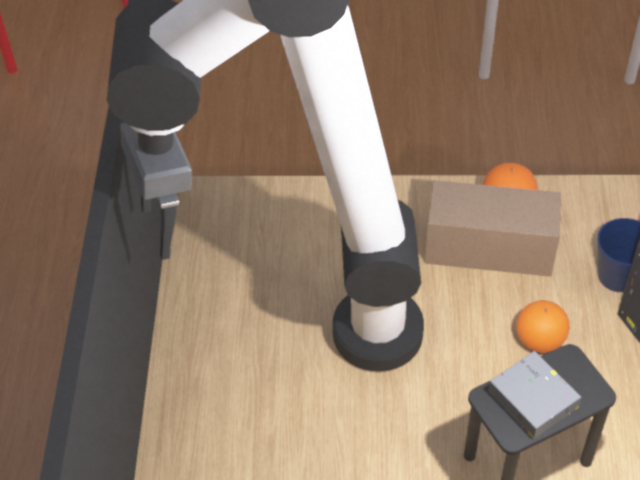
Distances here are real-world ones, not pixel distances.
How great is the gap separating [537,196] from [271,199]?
41.2 cm

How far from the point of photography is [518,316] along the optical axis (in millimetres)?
1634

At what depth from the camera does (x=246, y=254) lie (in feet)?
5.791

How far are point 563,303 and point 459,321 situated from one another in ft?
0.507

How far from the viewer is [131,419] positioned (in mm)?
1513

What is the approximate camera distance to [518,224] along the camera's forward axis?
1.669 meters

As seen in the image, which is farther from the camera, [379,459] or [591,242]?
[591,242]

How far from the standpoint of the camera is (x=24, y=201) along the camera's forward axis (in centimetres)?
287.0

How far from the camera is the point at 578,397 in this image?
1385mm

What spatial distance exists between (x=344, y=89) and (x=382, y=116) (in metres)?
1.788

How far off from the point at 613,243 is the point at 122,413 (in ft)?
2.466

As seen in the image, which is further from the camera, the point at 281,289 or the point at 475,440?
the point at 281,289

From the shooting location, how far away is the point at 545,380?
140.1cm

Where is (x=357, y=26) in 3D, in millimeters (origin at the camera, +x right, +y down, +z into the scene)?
(104, -590, 3248)

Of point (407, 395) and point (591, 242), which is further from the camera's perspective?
point (591, 242)

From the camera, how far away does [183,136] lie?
299.7cm

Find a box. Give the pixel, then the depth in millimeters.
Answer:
(493, 228), 1665 millimeters

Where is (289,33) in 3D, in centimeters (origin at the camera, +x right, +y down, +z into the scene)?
(-3.0, -20.4, 116.1)
